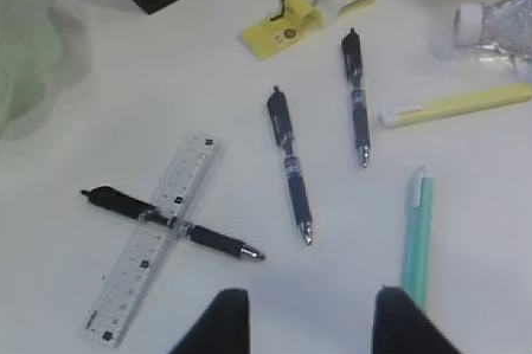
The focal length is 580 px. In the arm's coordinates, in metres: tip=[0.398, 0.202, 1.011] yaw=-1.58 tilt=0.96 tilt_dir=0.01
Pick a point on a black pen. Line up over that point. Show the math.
Black pen: at (103, 197)
Where the gripper would land: below the picture
Error right in the picture: about -0.152 m
Error up in the picture: about 0.183 m
Picture right, in the arm's axes = (cos(yaw), sin(yaw)) = (cos(-1.58), sin(-1.58)) = (-0.009, -1.000)
Picture up, in the arm's axes = (-sin(yaw), cos(yaw)) = (1.000, -0.009)
Move = error right * picture right + error up * picture up = -0.152 * (-0.009, -1.000) + 0.183 * (1.000, -0.009) = (0.184, 0.150) m
Goal = tip + move = (0.398, 0.202) + (0.184, 0.150) = (0.582, 0.352) m
Distance to move = sqrt(0.184^2 + 0.150^2) = 0.237 m
Lined up to begin with (within 0.02 m)? 0.237 >= 0.02, so no
